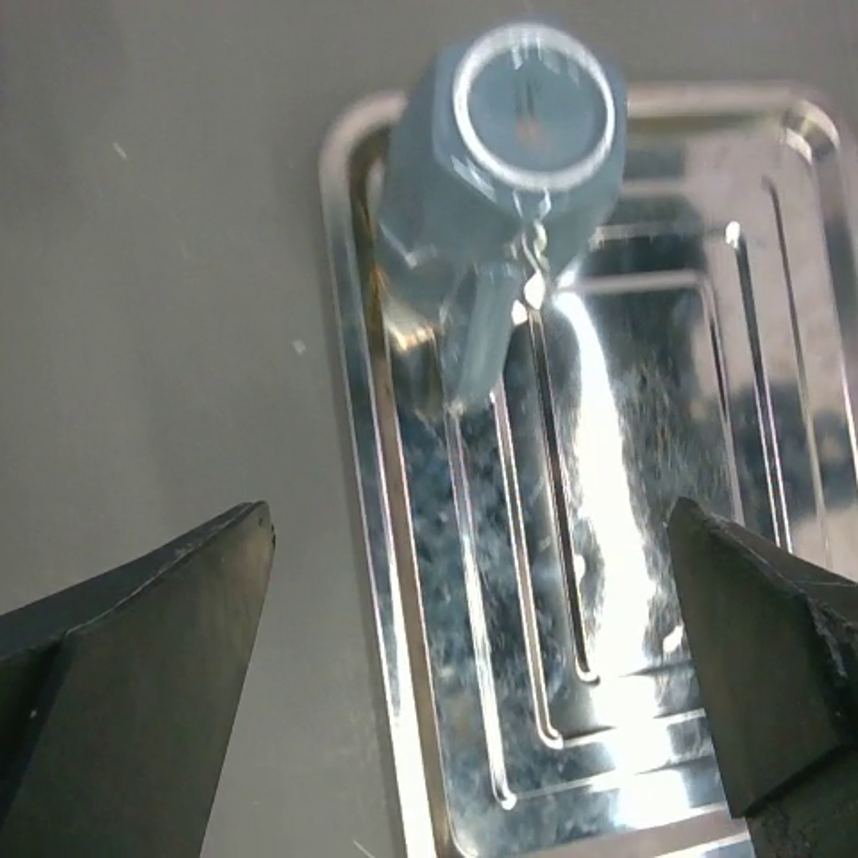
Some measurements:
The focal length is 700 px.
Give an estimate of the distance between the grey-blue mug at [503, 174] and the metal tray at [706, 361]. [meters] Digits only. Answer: 0.172
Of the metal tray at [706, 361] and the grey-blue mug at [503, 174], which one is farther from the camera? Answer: metal tray
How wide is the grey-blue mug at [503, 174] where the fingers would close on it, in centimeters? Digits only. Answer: 6.7
